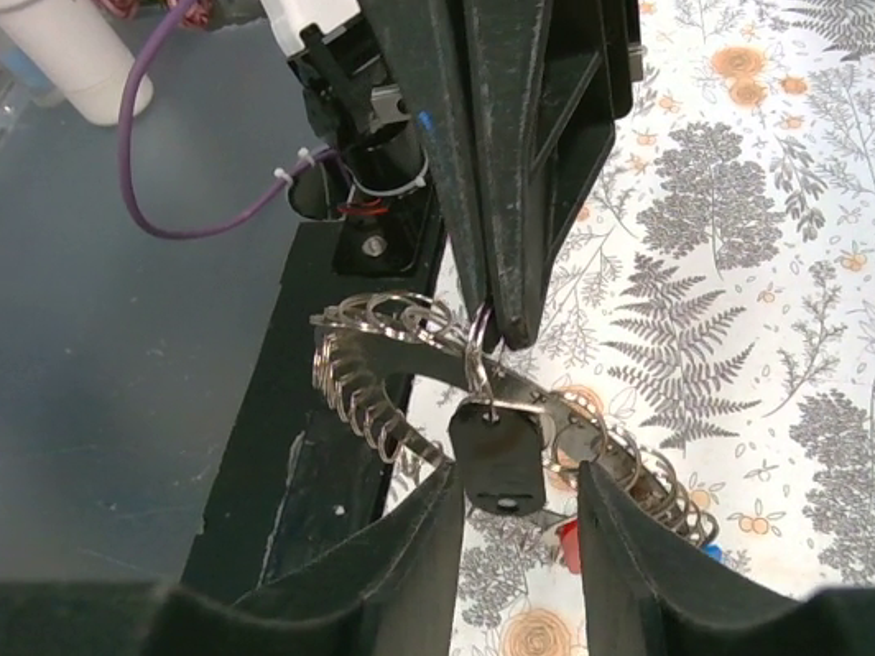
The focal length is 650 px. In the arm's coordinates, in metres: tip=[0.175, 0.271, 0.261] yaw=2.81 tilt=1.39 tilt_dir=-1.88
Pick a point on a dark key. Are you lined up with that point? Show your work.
Dark key: pixel (497, 439)
Where the gripper would land, going straight down: (527, 499)
Offset right in the image ≈ -0.005 m
Offset up in the image ≈ 0.010 m
Image right, in the arm's axes = (cos(yaw), sin(yaw)) = (cos(2.81), sin(2.81)) = (-0.946, 0.326)
Image up, in the arm's axes = (-sin(yaw), cos(yaw)) = (-0.326, -0.946)
Move = offset right × image right + offset up × image up = -0.005 × (-0.946, 0.326) + 0.010 × (-0.326, -0.946) = (0.001, -0.011) m
Target = tip + move = (0.175, 0.271) + (0.001, -0.011) = (0.176, 0.260) m
Distance to move = √(0.001² + (-0.011)²) = 0.011 m
Lined up (within 0.02 m)? 0.011 < 0.02, so yes
